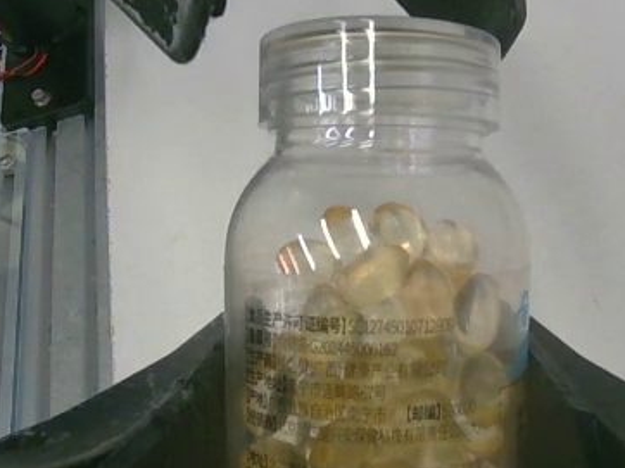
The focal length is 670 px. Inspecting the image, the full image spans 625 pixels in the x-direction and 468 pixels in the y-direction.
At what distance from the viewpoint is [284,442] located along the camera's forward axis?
9.4 cm

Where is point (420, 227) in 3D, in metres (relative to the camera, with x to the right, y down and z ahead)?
(0.015, -0.001, 0.094)

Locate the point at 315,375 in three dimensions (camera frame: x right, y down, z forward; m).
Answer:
(0.001, 0.019, 0.093)

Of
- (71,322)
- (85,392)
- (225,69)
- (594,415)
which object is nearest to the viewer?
(594,415)

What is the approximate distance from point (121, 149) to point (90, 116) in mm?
52

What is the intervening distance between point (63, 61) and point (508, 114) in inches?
13.57

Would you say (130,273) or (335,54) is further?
(130,273)

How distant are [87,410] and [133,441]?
17mm

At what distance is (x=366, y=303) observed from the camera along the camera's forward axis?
9.2 cm

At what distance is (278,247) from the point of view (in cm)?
9.9

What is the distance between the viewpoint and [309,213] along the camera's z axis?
9.7cm

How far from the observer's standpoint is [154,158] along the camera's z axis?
472mm

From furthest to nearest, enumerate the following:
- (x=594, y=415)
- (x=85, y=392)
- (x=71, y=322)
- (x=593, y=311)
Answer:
(x=71, y=322)
(x=85, y=392)
(x=593, y=311)
(x=594, y=415)

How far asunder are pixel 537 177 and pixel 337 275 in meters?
0.328

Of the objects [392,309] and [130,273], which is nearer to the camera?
[392,309]

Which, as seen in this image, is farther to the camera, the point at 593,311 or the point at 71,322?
the point at 71,322

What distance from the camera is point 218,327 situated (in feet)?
0.416

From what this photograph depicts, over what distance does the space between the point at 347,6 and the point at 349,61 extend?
43.5 centimetres

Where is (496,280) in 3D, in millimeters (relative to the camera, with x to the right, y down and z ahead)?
(27, 7, 97)

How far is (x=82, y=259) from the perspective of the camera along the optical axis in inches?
17.49

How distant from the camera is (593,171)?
384mm

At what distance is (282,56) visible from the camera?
4.15 inches

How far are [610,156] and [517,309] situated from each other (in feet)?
1.060
